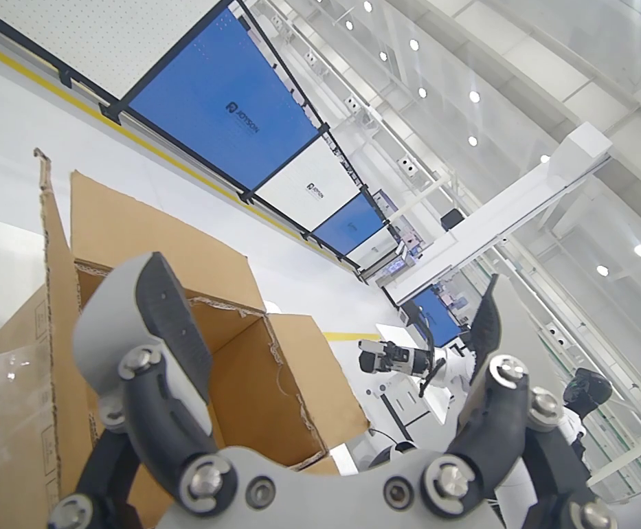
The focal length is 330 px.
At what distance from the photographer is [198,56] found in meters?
2.162

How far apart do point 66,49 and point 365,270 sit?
4965 mm

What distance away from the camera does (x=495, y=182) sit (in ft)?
19.968

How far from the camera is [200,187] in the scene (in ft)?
8.778

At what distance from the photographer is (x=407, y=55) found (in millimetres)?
6098

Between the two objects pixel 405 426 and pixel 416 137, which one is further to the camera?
pixel 416 137

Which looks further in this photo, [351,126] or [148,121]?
[351,126]

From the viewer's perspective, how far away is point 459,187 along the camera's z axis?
6460mm

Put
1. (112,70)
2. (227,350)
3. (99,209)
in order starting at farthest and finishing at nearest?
(112,70)
(227,350)
(99,209)

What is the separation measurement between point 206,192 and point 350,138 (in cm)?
434.2

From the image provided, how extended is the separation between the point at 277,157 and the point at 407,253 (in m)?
3.660

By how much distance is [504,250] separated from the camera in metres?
6.865

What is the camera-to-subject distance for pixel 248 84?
2.493 meters

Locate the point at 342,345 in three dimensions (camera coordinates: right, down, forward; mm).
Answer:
(228, 824, 3321)

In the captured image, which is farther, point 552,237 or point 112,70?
point 552,237

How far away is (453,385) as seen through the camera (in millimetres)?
620

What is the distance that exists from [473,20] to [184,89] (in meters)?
4.744

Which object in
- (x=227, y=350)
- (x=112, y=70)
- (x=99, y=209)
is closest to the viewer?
(x=99, y=209)

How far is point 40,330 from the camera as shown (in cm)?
28.3

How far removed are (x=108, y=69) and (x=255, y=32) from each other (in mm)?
973

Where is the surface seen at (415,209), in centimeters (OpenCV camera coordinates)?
(193.2, -112.5, 661.4)

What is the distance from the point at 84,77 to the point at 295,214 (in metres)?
2.522

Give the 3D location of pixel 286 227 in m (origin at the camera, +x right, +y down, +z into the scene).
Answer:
(-0.424, -0.472, 4.138)
